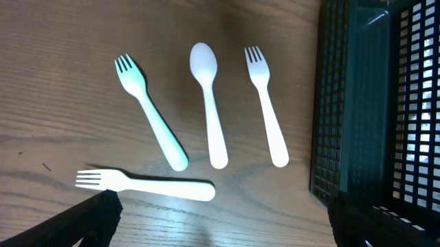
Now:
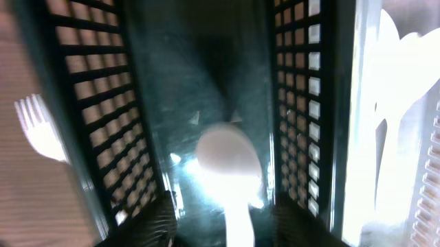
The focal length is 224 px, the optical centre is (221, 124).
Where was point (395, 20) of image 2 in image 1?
out of view
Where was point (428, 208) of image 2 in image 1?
out of view
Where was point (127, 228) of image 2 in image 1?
on the gripper
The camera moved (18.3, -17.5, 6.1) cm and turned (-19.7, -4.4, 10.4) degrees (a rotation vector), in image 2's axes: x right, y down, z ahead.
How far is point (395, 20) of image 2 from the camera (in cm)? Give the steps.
Same point in image 1: out of view, so can't triangulate
Depth by eye ≈ 16.5 cm
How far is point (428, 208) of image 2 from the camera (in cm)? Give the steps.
Same point in image 1: out of view, so can't triangulate
Depth by eye ≈ 19.7 cm
